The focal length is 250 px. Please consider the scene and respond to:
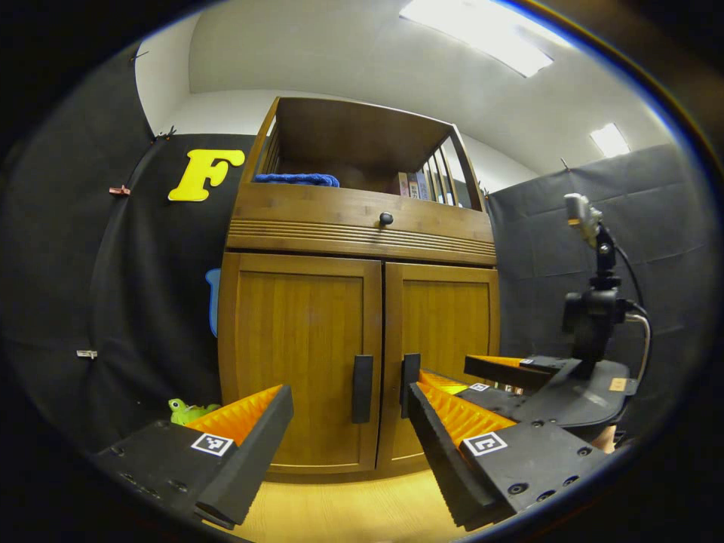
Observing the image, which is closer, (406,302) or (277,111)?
(406,302)

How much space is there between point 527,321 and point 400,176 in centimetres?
103.9

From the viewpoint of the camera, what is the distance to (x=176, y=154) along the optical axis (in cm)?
73.8

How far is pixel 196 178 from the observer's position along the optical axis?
29.95 inches

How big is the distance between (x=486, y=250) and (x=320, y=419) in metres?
0.516

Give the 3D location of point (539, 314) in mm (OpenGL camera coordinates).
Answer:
(923, -248, -985)

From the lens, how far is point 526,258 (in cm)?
111.9

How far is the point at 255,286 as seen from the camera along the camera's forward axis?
0.367 metres

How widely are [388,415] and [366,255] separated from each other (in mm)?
344

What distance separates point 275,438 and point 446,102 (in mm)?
2468

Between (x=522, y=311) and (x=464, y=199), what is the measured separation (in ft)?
2.441

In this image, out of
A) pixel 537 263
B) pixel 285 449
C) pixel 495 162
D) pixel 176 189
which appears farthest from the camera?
pixel 495 162

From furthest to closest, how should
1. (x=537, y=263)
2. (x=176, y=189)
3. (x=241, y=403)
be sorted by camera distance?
1. (x=537, y=263)
2. (x=176, y=189)
3. (x=241, y=403)

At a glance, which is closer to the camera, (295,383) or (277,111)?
(295,383)

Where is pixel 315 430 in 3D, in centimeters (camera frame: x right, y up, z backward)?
(-7.9, -32.4, -34.1)

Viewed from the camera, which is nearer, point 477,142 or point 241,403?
point 241,403

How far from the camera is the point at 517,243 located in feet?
3.870

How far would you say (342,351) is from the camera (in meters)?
0.384

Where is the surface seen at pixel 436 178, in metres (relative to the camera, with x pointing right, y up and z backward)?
(0.298, 0.418, -0.862)

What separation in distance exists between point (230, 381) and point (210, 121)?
1492 millimetres

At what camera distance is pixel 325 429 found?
1.132 ft

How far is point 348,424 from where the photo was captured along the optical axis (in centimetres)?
35.6

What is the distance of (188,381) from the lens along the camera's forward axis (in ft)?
1.998
